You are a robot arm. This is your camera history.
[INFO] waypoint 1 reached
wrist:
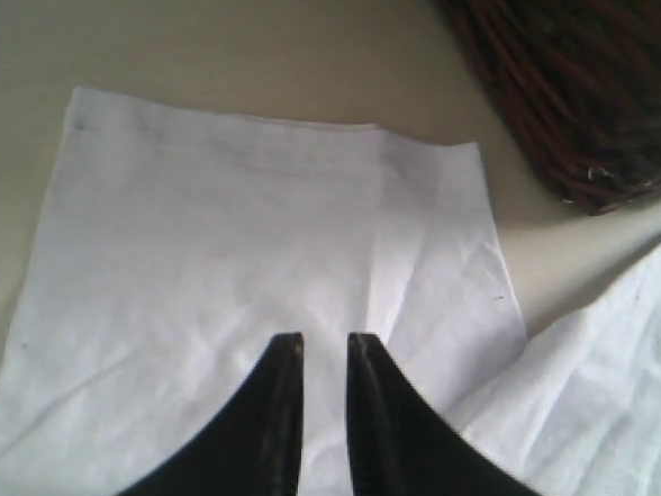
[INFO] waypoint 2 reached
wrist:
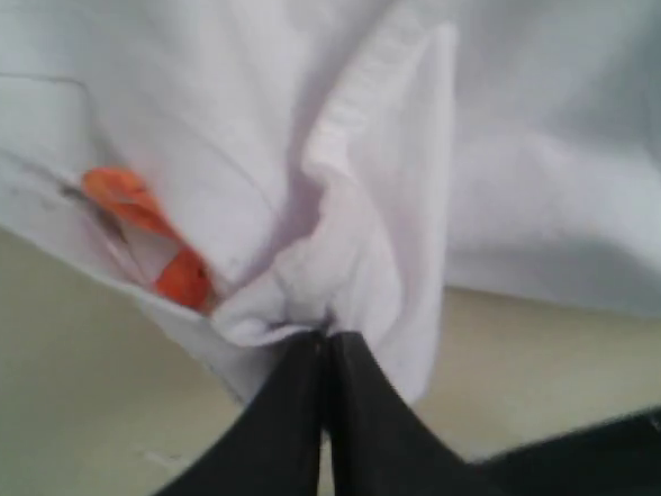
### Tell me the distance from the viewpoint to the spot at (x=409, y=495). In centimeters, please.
about 6.4 cm

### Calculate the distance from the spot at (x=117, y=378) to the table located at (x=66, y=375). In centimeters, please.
about 2.8 cm

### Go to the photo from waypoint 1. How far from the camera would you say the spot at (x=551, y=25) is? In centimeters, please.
about 20.5 cm

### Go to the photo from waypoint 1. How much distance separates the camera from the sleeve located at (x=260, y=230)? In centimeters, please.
about 21.5 cm

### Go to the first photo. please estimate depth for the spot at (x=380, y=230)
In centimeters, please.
about 22.3 cm

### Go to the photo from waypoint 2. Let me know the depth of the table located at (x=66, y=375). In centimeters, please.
about 26.8 cm

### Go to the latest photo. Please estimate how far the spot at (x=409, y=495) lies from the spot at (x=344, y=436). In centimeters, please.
about 2.3 cm

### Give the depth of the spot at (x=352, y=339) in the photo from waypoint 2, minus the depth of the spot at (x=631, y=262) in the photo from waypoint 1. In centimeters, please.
-12.3 cm

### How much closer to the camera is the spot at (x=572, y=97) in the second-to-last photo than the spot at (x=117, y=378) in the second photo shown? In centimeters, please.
5.5 cm

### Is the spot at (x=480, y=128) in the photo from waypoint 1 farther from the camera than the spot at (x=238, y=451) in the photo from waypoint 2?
yes

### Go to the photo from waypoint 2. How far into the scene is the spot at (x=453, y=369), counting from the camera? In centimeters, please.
about 21.9 cm

